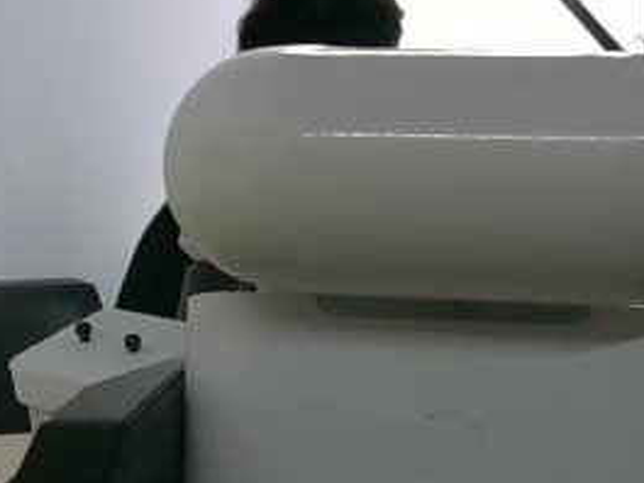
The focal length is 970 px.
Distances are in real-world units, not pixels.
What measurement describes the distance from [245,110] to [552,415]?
0.04 metres

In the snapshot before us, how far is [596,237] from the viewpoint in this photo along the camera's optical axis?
0.253ft

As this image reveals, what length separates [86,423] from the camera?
0.266ft

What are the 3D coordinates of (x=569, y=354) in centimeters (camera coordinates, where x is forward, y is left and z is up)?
(8.3, -2.2, -1.0)

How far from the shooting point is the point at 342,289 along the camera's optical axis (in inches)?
3.36

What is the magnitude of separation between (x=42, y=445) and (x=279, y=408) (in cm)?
2.1

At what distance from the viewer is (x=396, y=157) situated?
0.08 meters

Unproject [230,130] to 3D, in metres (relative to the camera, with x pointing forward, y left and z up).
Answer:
(0.082, 0.007, 0.009)

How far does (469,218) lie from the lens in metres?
0.08

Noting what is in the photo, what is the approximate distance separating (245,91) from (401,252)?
0.02 m

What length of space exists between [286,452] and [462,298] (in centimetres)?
2.1

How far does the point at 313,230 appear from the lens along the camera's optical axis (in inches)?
3.18

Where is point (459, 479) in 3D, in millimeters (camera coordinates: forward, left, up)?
(83, -12, -21)

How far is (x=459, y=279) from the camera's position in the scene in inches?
3.20

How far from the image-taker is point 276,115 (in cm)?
8.1

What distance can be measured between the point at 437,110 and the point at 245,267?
0.070 ft

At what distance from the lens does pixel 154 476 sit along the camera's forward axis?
8.4cm
